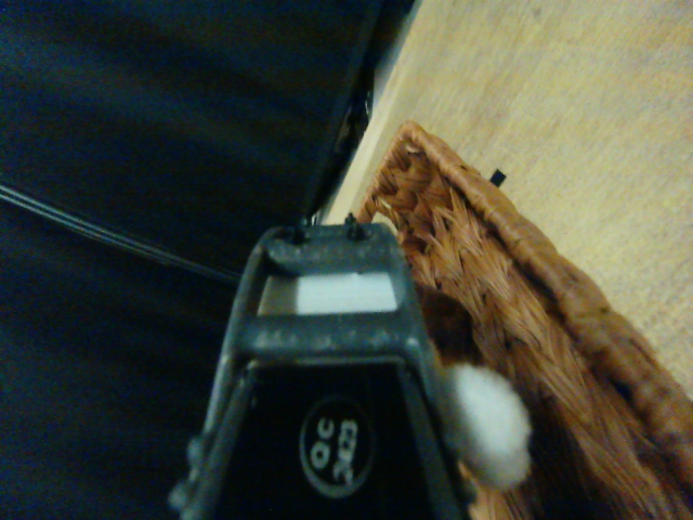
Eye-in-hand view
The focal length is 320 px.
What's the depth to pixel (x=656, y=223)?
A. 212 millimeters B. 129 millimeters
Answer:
B.
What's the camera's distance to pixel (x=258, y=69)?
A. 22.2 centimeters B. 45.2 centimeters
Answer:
B.
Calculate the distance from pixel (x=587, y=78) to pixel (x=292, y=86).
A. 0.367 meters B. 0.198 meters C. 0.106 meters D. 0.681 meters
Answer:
A.
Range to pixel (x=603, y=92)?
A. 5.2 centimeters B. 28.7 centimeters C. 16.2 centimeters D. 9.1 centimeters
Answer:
C.
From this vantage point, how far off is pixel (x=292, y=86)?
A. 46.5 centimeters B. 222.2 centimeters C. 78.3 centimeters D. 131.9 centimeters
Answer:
A.
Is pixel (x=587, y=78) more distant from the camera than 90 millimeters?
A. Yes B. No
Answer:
A.
